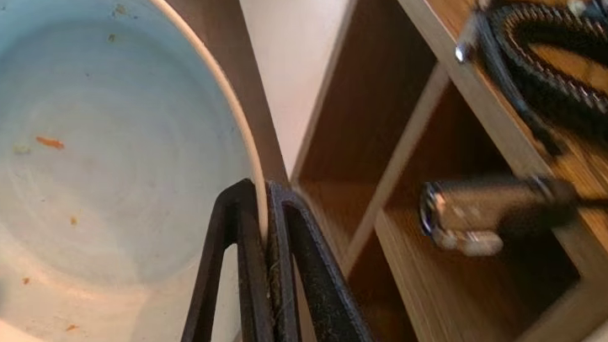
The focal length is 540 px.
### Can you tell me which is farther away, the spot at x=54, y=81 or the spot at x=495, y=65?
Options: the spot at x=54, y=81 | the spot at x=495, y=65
the spot at x=495, y=65

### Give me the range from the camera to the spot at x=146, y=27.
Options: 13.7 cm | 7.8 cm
13.7 cm

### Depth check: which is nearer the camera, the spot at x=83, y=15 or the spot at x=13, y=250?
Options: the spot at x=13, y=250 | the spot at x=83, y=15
the spot at x=83, y=15

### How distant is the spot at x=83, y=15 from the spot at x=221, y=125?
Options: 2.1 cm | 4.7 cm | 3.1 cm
4.7 cm

